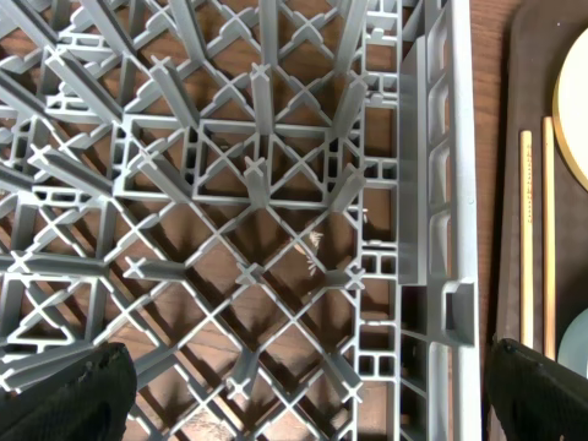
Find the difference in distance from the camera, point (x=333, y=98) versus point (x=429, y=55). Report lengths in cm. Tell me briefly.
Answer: It's 5.2cm farther away.
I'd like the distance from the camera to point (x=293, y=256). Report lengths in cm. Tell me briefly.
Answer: Looks like 28.5cm.
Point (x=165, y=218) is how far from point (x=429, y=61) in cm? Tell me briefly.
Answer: Around 20.5cm, point to point.
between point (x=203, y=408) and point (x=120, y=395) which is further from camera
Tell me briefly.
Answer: The farther one is point (x=203, y=408).
